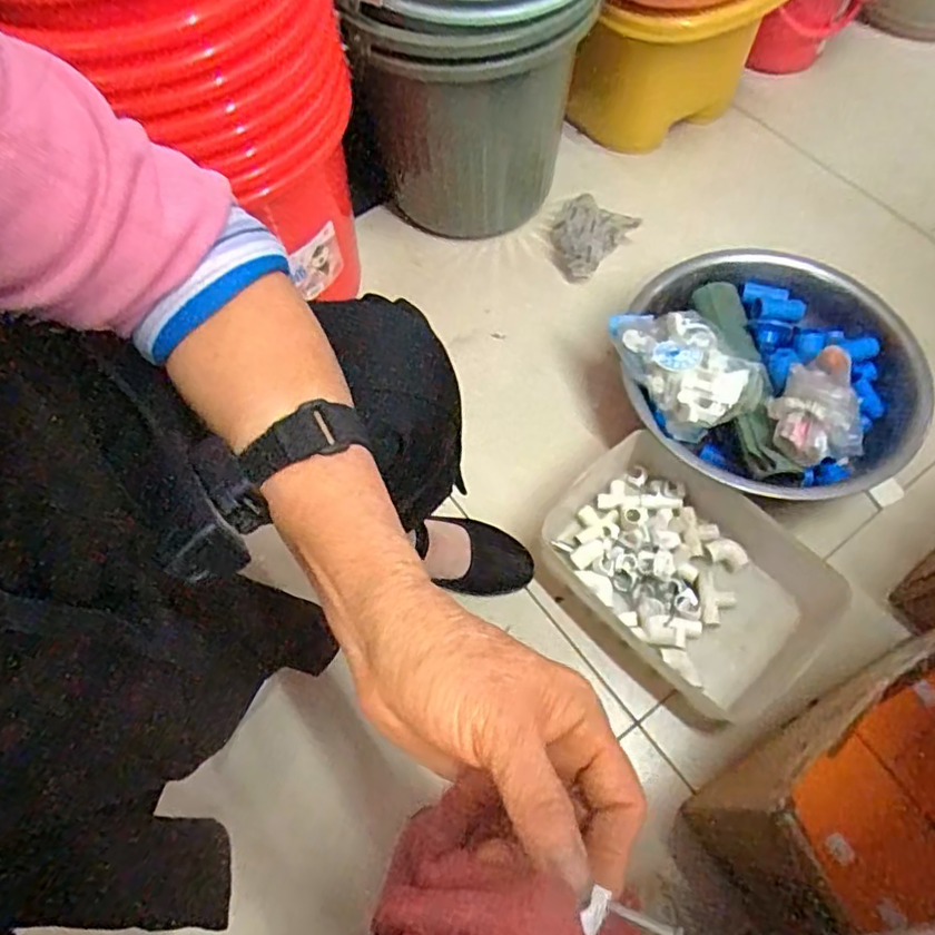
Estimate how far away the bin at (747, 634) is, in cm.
73.1
